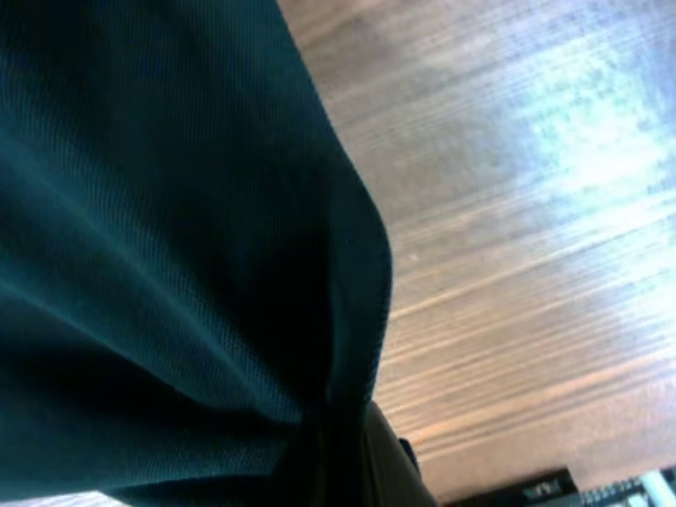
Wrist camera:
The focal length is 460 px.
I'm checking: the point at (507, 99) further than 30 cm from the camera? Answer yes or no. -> no
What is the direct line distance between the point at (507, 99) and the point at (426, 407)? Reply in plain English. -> About 18.0 cm apart.
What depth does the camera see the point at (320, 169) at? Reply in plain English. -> It's about 14.2 cm away.
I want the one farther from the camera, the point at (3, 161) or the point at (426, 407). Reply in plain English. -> It's the point at (426, 407).
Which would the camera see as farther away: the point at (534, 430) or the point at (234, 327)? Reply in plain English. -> The point at (534, 430) is the more distant one.
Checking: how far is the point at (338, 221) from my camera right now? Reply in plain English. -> Maybe 14.6 cm.
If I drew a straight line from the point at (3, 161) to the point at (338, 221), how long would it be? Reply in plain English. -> Best guess: 10.4 cm.
